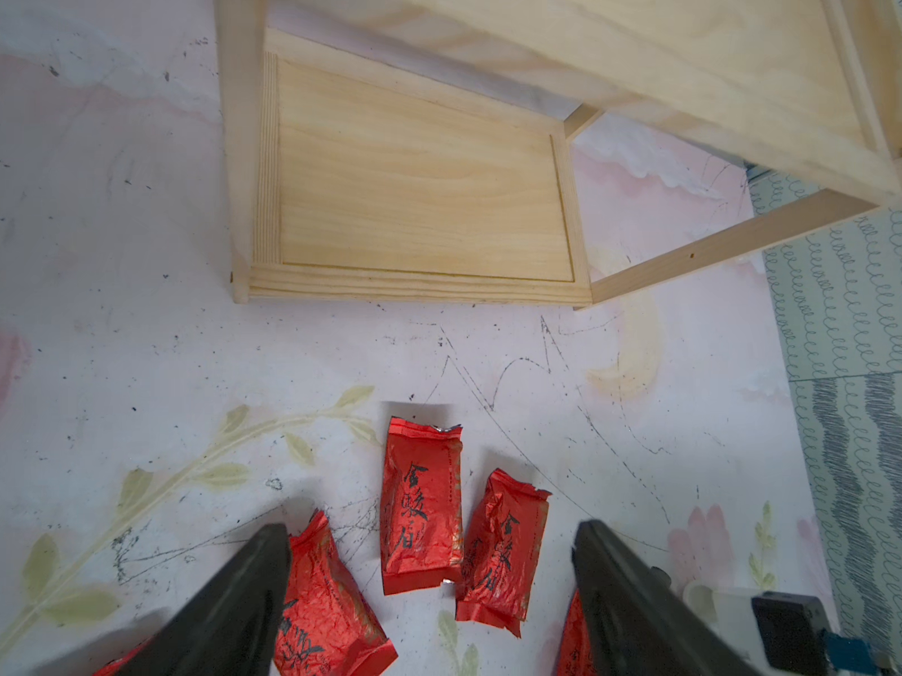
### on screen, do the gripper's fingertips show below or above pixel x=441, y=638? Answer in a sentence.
The gripper's fingertips appear above pixel x=441, y=638 in the picture.

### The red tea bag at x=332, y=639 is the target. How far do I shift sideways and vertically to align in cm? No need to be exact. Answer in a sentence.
The gripper is lined up with the red tea bag at x=332, y=639 once it moves 5 centimeters left and 15 centimeters down.

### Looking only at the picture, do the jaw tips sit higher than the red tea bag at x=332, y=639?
Yes.

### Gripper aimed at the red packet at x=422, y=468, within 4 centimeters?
No

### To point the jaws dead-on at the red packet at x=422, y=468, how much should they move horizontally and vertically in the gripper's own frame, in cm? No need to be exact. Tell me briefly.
It's 1 centimeter left and 10 centimeters down.

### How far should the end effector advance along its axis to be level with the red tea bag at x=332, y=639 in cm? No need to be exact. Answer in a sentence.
The gripper's remaining advance to be level with the red tea bag at x=332, y=639 is 5 centimeters.

